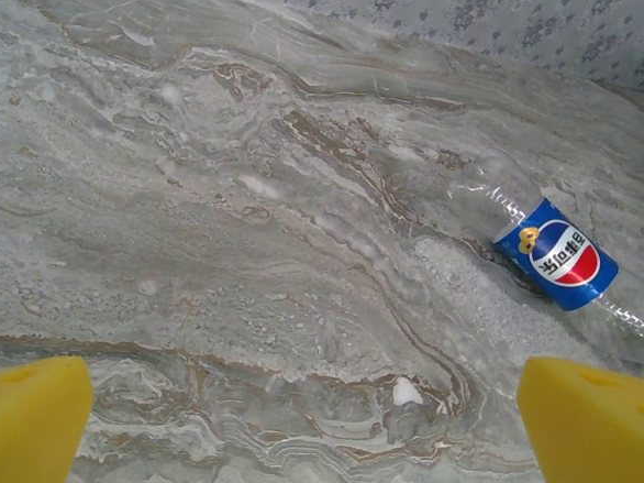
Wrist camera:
Prompt: Quick one: is the blue-labelled bottle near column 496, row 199 leftward of the tool tip?
Response: No

Prompt: How far away does the blue-labelled bottle sit from the point where this was shot, in mm?
Response: 354 millimetres

